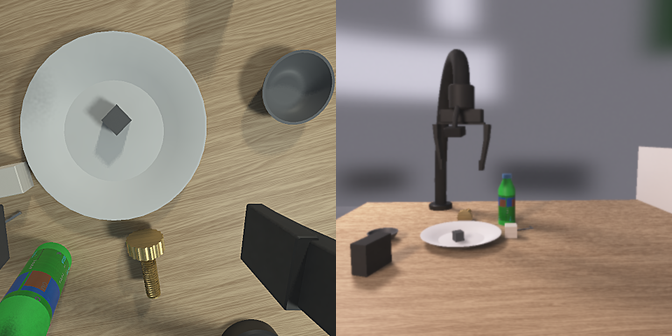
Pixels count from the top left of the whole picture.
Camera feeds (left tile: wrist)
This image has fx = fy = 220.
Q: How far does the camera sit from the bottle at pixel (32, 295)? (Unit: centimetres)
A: ~18.9 centimetres.
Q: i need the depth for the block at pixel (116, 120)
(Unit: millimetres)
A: ~236 millimetres.
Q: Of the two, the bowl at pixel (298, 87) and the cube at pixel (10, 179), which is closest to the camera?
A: The cube.
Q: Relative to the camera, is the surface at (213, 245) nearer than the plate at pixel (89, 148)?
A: No.
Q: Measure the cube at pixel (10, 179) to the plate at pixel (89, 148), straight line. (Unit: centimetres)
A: ~9.8 centimetres.
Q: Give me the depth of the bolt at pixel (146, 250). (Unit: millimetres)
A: ~256 millimetres.
